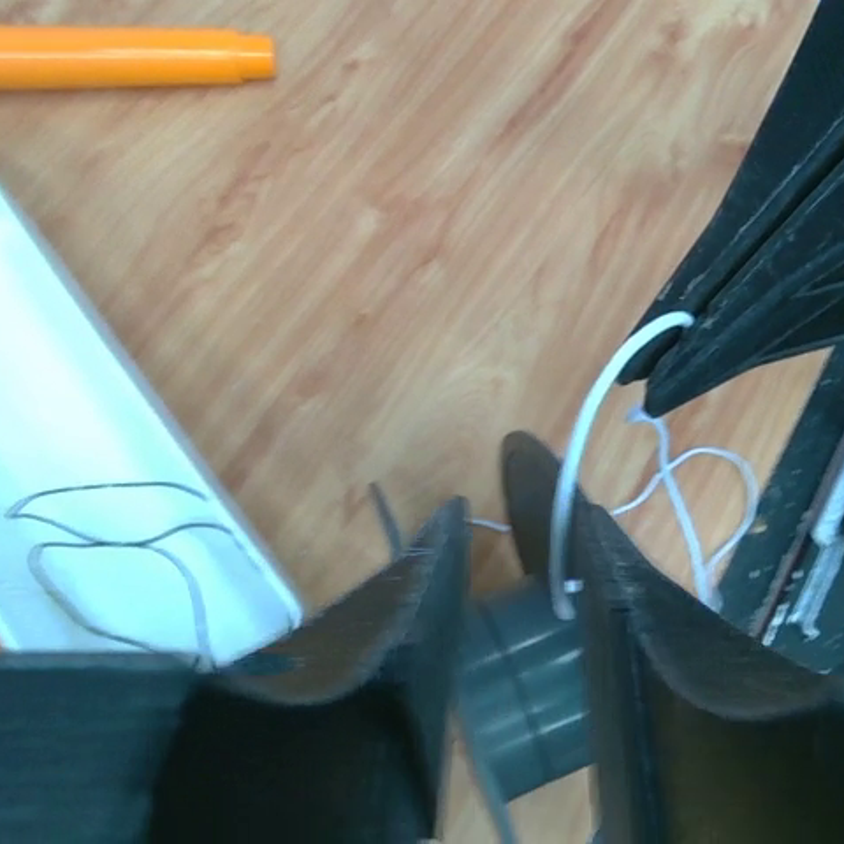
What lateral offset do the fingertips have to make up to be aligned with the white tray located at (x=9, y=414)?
For the white tray located at (x=9, y=414): 28.1 cm to the left.
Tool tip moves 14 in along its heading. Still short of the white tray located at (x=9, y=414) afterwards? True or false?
false
